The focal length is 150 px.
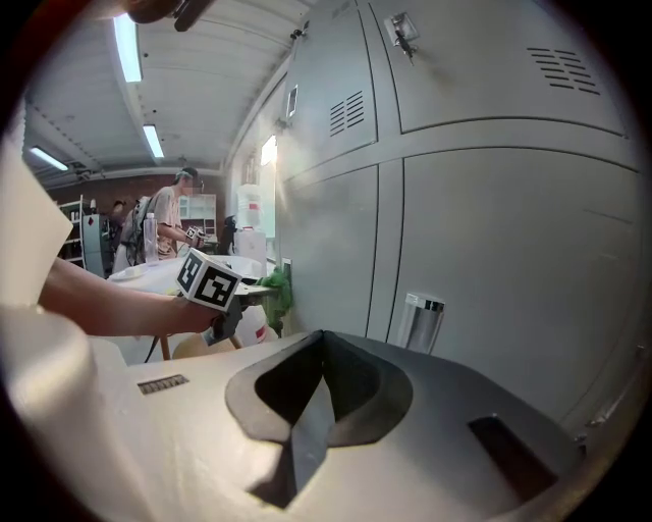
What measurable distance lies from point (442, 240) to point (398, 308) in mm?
89

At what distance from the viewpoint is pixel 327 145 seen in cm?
22.0

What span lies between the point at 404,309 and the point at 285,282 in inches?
10.41

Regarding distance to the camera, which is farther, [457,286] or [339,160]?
[339,160]

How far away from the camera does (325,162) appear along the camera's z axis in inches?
8.96

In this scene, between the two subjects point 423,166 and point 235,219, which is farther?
point 235,219

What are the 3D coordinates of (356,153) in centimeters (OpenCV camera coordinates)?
(4.1, -14.2, 18.4)

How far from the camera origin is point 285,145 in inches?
12.43

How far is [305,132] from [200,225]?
4.61 m

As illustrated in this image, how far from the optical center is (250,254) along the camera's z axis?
1472mm

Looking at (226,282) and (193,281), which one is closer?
(193,281)

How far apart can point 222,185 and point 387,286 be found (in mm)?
4939

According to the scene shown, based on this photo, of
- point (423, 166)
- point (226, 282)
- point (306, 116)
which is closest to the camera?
point (423, 166)

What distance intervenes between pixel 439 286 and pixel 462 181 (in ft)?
0.33

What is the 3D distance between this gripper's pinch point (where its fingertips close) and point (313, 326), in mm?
218

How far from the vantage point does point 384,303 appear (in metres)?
0.18

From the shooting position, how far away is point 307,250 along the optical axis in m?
0.29

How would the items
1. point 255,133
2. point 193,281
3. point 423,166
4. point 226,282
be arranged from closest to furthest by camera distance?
point 423,166
point 193,281
point 226,282
point 255,133

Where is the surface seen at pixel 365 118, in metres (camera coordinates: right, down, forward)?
(0.053, -0.188, 0.163)

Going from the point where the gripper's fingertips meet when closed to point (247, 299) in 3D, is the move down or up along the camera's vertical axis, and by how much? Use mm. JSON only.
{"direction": "down", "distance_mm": 24}

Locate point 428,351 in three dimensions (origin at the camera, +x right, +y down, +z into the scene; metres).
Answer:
(0.115, 0.105, 0.139)

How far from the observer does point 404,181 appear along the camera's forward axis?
14.4 cm

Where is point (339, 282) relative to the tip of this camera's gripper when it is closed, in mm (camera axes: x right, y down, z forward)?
(28, -15, 126)

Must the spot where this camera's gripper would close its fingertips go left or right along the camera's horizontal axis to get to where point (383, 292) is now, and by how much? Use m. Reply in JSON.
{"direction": "right", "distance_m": 0.077}

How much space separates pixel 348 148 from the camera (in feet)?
0.63

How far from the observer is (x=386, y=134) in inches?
5.82

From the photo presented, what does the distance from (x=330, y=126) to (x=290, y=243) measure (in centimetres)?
23.6
